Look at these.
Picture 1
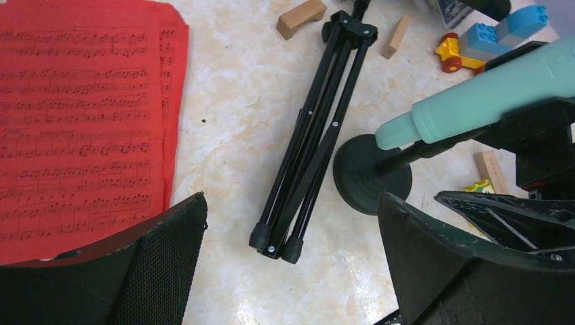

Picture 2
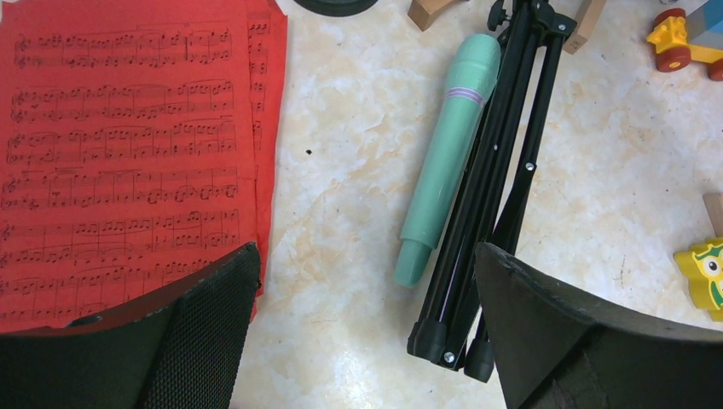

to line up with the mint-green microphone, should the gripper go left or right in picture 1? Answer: right
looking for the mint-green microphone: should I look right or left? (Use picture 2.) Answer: right
